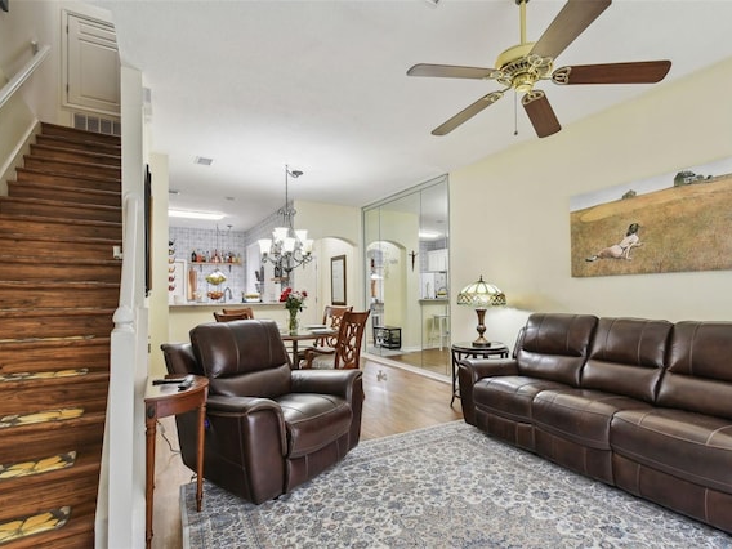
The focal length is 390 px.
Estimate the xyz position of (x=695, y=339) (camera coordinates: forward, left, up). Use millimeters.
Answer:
(2496, -2182, -431)

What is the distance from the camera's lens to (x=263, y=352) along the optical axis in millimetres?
3058

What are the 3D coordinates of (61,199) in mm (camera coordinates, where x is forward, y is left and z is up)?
(3416, 2548, 633)

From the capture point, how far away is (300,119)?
12.2 feet

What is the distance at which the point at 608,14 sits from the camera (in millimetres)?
2245

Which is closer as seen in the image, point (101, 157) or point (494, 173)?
point (101, 157)

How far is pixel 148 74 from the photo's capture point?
297cm

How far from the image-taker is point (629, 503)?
2218 millimetres

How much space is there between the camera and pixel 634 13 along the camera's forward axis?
2239 millimetres

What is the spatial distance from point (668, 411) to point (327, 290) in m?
6.88

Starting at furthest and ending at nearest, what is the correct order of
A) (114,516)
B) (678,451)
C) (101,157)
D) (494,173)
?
(494,173) > (101,157) > (678,451) > (114,516)

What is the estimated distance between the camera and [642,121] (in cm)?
321

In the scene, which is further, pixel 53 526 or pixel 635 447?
pixel 635 447

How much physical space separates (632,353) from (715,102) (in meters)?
1.95

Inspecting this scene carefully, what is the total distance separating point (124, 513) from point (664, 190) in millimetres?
4030

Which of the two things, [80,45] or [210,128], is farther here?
[80,45]

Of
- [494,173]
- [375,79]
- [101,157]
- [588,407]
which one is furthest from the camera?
[494,173]

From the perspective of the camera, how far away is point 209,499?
95.1 inches

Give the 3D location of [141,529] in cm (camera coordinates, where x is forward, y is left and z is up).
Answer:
(181, 101, -114)

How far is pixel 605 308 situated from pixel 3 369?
14.4ft

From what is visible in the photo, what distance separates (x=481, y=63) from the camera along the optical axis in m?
2.79

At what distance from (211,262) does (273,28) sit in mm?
9222

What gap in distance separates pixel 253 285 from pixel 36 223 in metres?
7.79
